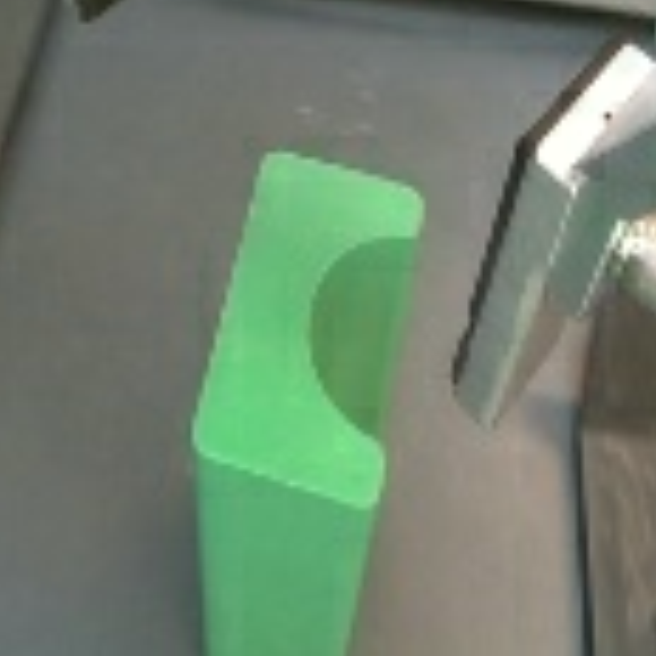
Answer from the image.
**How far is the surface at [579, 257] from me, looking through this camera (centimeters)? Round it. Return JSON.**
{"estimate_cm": 13}

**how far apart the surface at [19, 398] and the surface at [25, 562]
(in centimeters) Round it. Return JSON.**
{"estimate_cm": 4}

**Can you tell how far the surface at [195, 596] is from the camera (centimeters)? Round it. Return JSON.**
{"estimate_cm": 25}

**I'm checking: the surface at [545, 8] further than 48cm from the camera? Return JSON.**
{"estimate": false}

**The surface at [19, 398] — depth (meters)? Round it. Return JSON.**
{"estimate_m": 0.27}

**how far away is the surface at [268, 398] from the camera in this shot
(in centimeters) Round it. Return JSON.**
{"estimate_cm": 17}

